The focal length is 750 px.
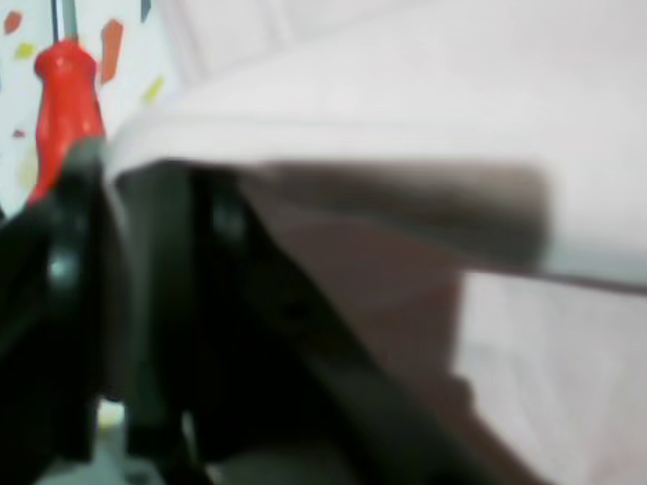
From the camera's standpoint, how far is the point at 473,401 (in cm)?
17.1

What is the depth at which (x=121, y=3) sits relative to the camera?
0.711ft

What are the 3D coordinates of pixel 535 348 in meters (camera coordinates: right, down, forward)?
(0.042, 0.022, 0.170)

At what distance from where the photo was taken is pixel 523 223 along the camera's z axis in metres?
0.154

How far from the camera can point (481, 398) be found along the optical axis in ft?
0.562

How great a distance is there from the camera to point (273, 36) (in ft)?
0.639

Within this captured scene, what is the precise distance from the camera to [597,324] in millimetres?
167

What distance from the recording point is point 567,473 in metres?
0.164

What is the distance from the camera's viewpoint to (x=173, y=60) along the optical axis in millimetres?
206

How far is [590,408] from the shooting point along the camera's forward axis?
6.50 inches
